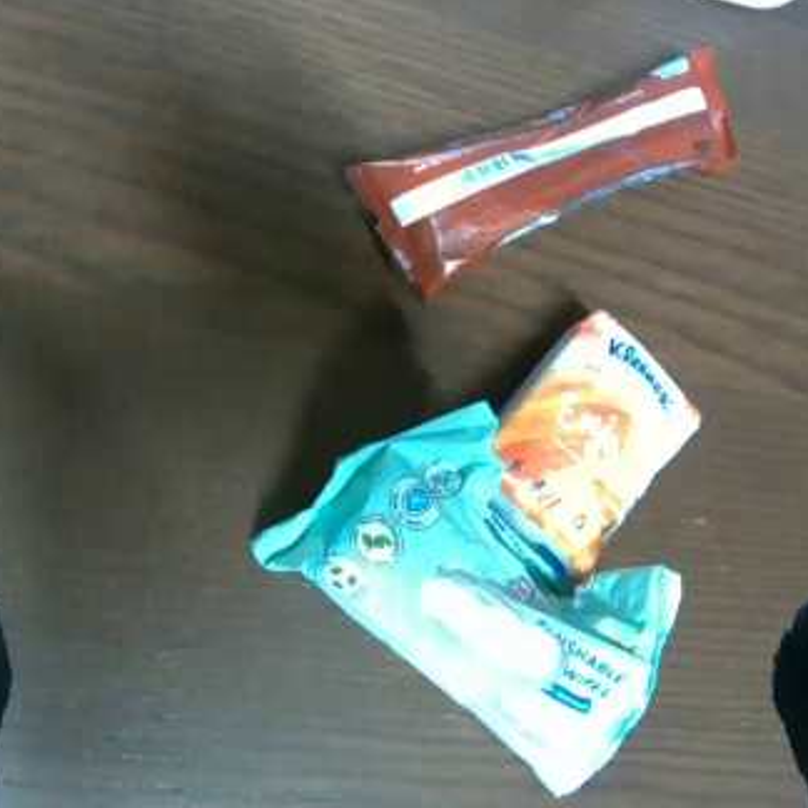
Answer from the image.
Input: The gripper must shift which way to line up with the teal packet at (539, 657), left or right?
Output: Right
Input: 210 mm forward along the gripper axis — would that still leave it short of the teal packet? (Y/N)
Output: N
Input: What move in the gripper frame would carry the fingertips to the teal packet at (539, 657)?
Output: 40 mm to the right / 91 mm down / 86 mm forward
